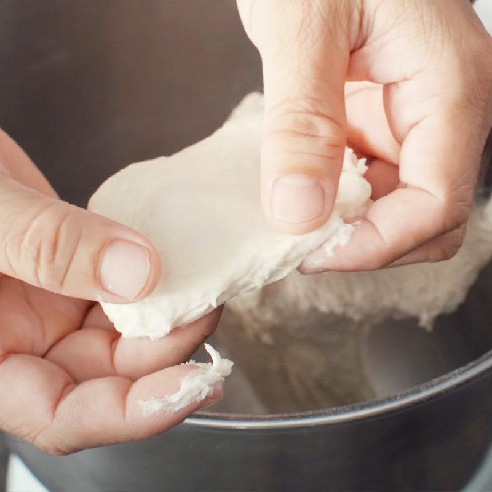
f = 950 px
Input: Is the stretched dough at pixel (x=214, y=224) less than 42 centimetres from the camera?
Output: Yes
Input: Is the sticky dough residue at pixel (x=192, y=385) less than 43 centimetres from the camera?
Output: Yes
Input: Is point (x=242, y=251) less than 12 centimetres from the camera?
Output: No
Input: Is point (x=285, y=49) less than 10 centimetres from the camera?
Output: No
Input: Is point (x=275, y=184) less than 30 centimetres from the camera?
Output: Yes
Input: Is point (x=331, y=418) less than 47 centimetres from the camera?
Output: Yes
